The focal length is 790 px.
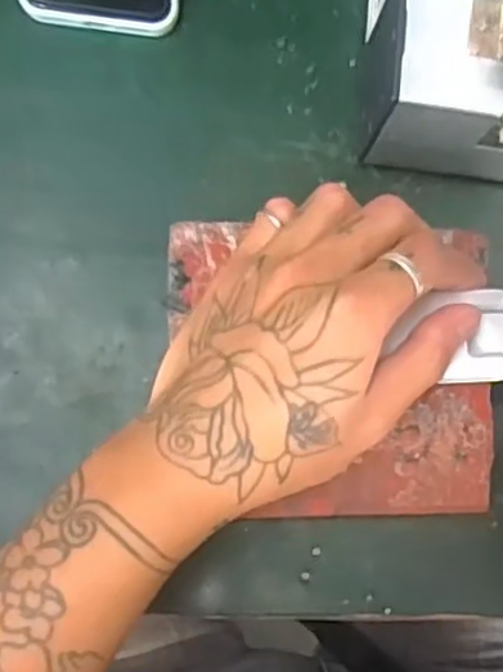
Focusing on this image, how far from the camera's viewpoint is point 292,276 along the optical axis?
29.7cm

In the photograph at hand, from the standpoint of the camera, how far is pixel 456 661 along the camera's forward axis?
1.726 feet

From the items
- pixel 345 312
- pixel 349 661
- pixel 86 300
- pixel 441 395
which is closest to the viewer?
pixel 345 312

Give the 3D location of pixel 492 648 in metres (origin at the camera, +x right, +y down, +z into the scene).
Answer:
(0.171, 0.222, 0.531)

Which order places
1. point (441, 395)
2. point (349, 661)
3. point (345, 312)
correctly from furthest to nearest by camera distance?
point (349, 661)
point (441, 395)
point (345, 312)

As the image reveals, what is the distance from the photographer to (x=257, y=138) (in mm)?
407

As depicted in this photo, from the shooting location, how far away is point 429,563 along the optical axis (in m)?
0.382

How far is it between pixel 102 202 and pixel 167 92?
6.5 cm

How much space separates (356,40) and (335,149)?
0.190 ft

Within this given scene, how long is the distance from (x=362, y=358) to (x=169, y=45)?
0.213 meters

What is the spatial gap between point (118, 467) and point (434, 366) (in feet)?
0.419

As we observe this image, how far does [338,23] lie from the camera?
0.415 metres

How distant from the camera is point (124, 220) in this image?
398 mm

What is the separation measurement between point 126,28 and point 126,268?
0.378 feet

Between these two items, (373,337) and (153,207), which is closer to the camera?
(373,337)

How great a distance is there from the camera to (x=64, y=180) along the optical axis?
0.401m

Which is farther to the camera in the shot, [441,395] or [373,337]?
[441,395]

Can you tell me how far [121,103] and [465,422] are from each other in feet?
0.743

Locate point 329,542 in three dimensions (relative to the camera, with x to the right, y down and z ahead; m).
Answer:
(0.039, 0.101, 0.378)

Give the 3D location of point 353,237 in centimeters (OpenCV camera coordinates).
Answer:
(3.9, -3.7, 30.4)

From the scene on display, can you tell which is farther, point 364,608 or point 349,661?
point 349,661

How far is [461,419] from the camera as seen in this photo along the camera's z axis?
351mm

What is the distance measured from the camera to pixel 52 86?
40.6 centimetres
